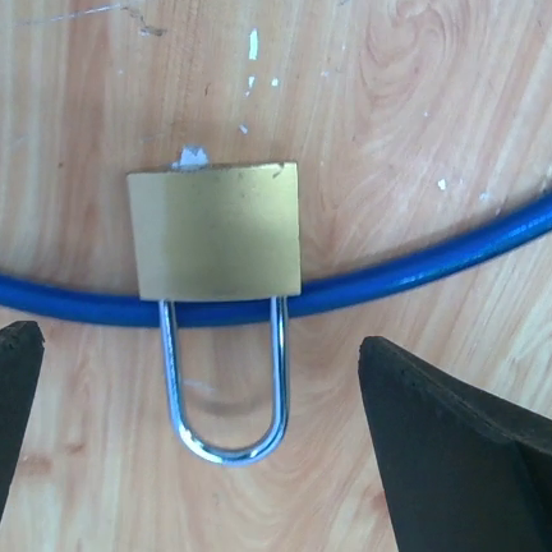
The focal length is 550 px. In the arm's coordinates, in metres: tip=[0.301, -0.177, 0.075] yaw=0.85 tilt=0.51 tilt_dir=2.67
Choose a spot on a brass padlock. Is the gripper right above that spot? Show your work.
Brass padlock: pixel (216, 217)
Where the gripper would land: (217, 280)
Gap right in the picture ≈ -0.001 m
Gap up in the picture ≈ 0.021 m
Picture right, in the arm's axes = (cos(yaw), sin(yaw)) = (cos(0.85), sin(0.85)) = (0.660, 0.751)
Picture up, in the arm's axes = (-sin(yaw), cos(yaw)) = (-0.751, 0.660)
Move = gap right × picture right + gap up × picture up = -0.001 × (0.660, 0.751) + 0.021 × (-0.751, 0.660) = (-0.016, 0.013) m
Goal = tip + move = (0.301, -0.177) + (-0.016, 0.013) = (0.285, -0.164) m
Length of the move = √((-0.016)² + 0.013²) = 0.021 m
Lined up (within 0.02 m)? 0.021 ≥ 0.02, so no
